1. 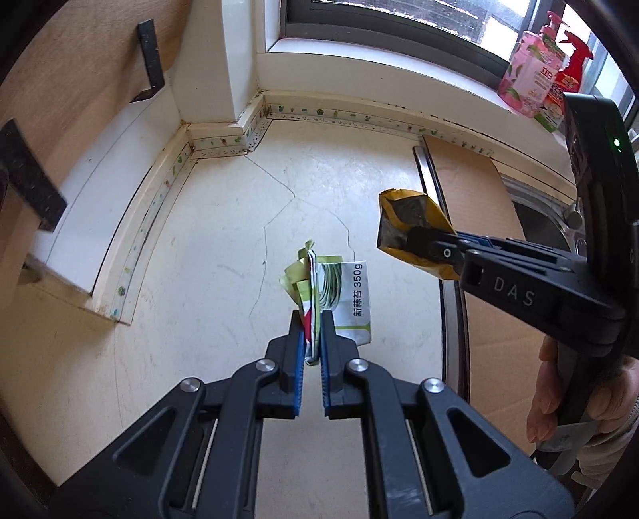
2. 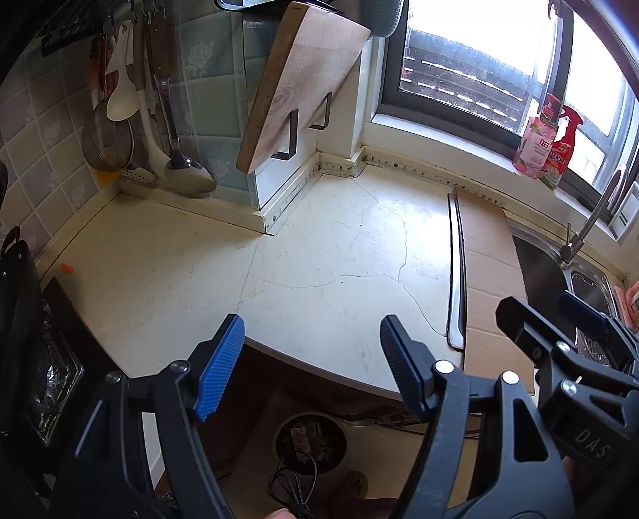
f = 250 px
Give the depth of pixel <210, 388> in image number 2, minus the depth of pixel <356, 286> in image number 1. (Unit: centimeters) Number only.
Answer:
-6.8
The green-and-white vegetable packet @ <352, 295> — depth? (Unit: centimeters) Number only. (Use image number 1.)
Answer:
13.9
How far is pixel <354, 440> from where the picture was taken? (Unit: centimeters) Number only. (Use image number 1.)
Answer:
15.9
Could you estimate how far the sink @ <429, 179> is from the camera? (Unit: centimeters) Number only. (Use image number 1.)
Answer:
29.0
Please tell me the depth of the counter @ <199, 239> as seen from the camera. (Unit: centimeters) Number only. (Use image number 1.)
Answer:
23.7
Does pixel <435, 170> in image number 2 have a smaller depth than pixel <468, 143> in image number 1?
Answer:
no
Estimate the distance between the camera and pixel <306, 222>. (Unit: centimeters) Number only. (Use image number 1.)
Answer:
25.0
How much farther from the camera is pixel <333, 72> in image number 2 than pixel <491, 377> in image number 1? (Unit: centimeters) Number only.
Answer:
15.7
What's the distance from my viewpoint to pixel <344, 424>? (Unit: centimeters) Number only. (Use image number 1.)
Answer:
16.5
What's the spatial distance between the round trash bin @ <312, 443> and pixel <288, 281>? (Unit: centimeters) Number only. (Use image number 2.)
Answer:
73.2
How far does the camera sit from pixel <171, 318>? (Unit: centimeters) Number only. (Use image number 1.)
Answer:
19.8
